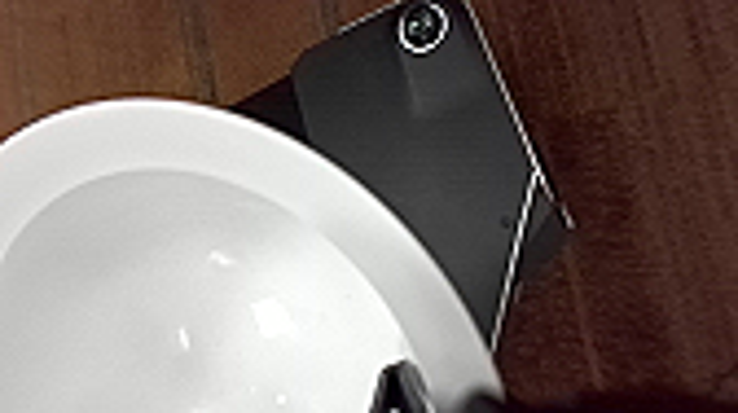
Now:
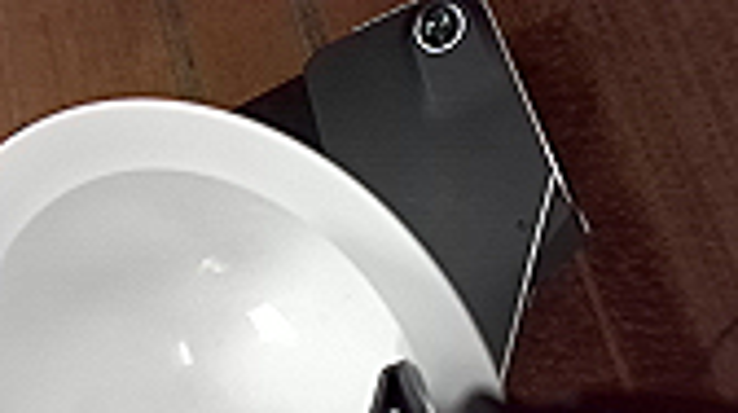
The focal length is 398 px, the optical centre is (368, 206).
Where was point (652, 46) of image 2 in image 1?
[697, 161]
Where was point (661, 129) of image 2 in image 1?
[694, 248]
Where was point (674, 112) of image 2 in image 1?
[710, 233]
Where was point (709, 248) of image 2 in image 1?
[726, 376]
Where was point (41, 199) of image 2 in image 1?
moved
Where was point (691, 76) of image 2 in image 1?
[733, 200]
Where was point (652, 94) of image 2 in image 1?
[690, 211]
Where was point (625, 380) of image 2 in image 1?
out of view
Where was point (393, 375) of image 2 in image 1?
on the gripper
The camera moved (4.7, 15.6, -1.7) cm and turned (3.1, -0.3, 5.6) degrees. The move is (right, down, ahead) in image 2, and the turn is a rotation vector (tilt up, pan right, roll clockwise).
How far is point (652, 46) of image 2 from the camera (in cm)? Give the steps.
Match in image 1: (697, 161)
Lens distortion: small
Corrected for the turn = (697, 161) rotated by (-3.1, 0.3, -5.6) degrees = (693, 151)
Shift in y = 151 - 46 = 105 px
Pixels from centre = 151 - 206 = -55 px
Depth = (focal length * move down - pixels from centre * move ahead) / shift = (398 * 15.6 - (-55) * (-1.7)) / 105 = (6208.8 - 93.5) / 105 = 6115.3 / 105 = 58.2 cm
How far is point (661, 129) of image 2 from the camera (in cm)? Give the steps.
Match in image 1: (694, 248)
Lens distortion: small
Corrected for the turn = (694, 248) rotated by (-3.1, 0.3, -5.6) degrees = (703, 238)
Shift in y = 238 - 129 = 109 px
Pixels from centre = 238 - 206 = 32 px
Depth = (focal length * move down - pixels from centre * move ahead) / shift = (398 * 15.6 - 32 * (-1.7)) / 109 = (6208.8 - (-54.4)) / 109 = 6263.2 / 109 = 57.5 cm
